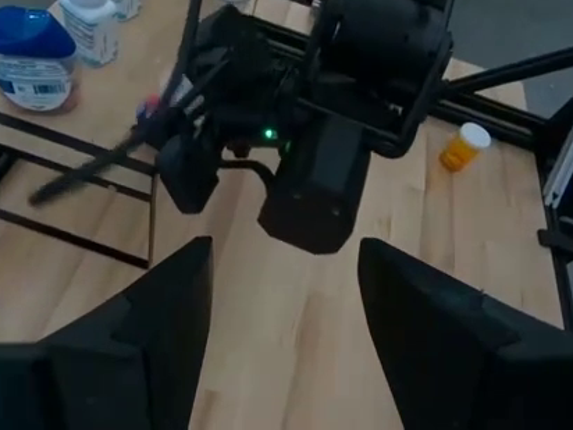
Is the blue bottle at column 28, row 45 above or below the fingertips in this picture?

above

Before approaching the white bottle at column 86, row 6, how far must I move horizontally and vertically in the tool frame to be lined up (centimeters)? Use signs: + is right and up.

-16.3, 6.8

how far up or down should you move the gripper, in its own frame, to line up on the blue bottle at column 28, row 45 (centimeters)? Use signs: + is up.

3.8

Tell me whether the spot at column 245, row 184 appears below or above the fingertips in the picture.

above

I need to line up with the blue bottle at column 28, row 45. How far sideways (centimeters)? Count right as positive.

-18.6

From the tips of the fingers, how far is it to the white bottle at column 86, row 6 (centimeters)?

38.7

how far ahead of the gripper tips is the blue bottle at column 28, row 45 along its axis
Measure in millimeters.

269

